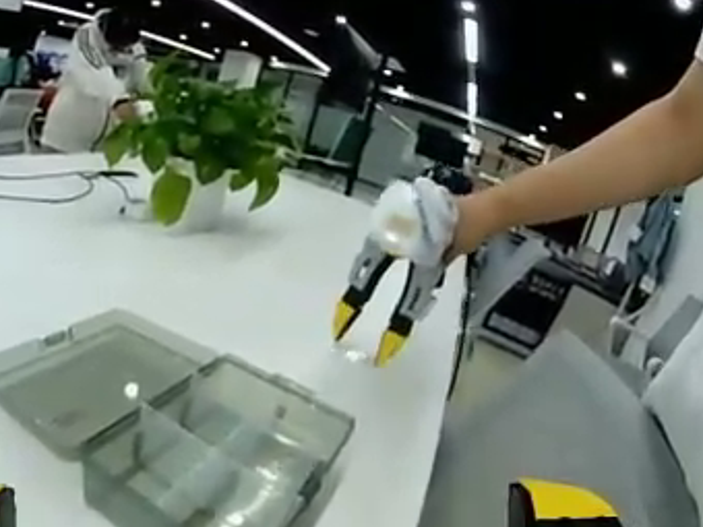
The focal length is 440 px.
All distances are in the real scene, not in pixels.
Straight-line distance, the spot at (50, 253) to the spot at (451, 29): 498 cm.
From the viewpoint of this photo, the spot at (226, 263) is 65 cm away.
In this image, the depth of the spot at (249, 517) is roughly 21 cm.
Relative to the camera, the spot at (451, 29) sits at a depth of 438 cm.
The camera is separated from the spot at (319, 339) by 52 cm.
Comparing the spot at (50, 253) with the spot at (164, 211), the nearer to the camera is the spot at (50, 253).
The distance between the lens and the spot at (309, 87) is 519 cm.
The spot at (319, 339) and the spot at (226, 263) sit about 22 cm from each other.
